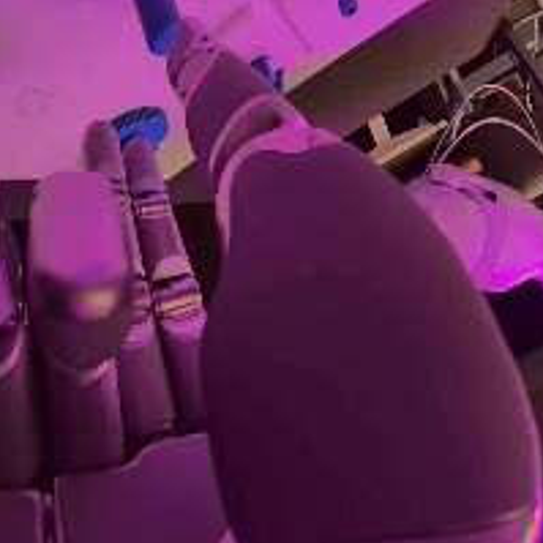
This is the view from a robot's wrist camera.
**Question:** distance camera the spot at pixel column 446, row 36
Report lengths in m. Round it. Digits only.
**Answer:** 0.45

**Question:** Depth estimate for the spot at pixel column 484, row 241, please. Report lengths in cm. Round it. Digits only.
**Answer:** 36

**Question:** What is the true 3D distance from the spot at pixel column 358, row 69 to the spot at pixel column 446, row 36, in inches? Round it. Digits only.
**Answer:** 6

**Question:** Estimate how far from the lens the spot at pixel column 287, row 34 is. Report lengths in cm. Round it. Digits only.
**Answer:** 26

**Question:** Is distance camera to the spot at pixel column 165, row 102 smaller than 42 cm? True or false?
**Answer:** true

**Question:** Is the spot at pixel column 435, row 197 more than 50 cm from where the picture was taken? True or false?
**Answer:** false

